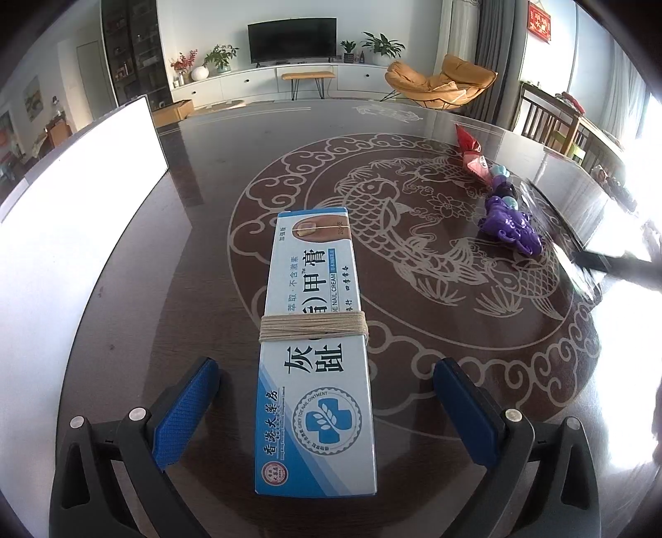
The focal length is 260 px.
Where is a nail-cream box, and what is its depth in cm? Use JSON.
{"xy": [316, 347], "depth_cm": 9.3}
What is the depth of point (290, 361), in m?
0.090
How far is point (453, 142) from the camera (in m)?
0.278
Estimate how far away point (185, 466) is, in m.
0.084
